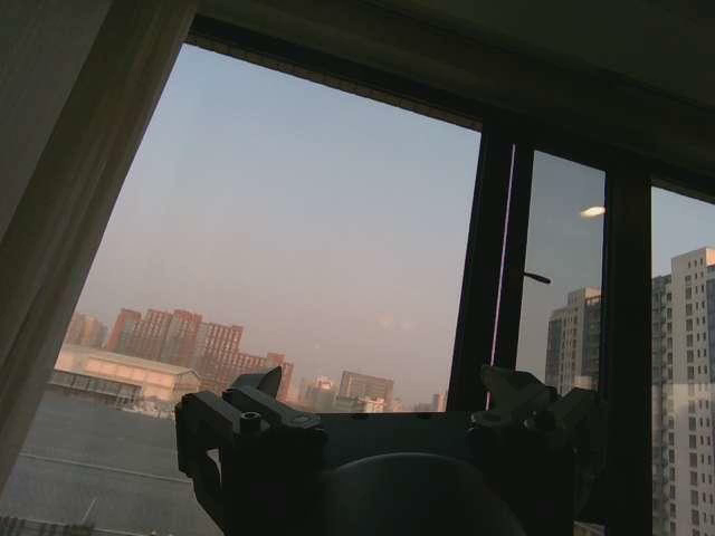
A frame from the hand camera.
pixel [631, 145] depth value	5.6 feet
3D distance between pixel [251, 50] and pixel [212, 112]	1.0 feet
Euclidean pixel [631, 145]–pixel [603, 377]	3.0 feet
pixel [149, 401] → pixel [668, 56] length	6.0 feet
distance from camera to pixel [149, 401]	4.0 feet
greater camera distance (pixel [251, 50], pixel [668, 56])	Pixel [251, 50]
